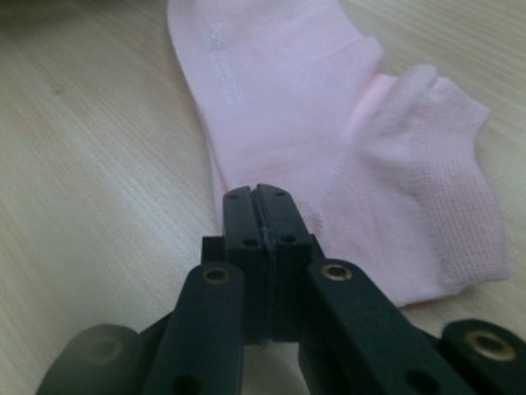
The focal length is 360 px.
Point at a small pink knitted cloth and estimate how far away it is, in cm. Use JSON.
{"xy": [329, 130], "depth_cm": 12.3}
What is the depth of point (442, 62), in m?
0.15
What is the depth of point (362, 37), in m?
0.16
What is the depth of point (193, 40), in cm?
16.7
